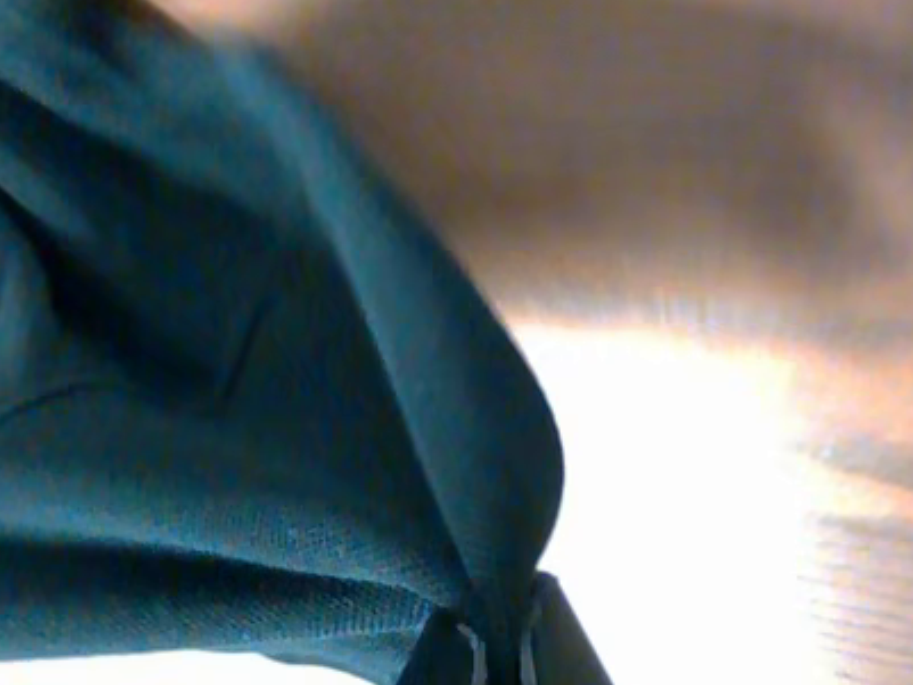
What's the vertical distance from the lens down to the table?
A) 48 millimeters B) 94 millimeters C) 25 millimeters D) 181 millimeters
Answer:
D)
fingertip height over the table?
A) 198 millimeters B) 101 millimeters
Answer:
B)
